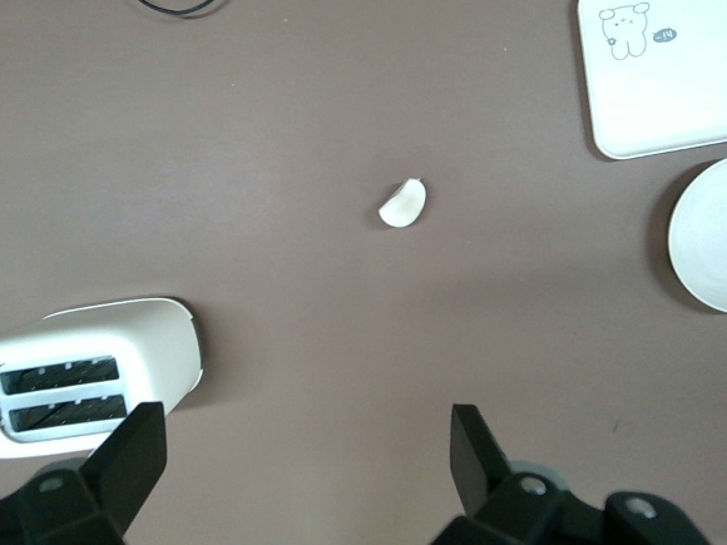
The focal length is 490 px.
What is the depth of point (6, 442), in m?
0.518
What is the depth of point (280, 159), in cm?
62.8
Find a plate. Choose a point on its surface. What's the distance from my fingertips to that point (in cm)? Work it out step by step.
Where the fingertips would meet: at (308, 433), depth ~ 16.4 cm
Plate: at (703, 218), depth ~ 60.8 cm
Ahead = object depth - fingertip depth = 60.8 - 16.4 = 44.4 cm
Right of the fingertips ~ 47.1 cm
Down from the fingertips ~ -10.2 cm
Distance = sqrt(ahead**2 + right**2 + down**2) = sqrt(44.4**2 + 47.1**2 + (-10.2)**2) = 65.5 cm
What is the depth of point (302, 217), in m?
0.633
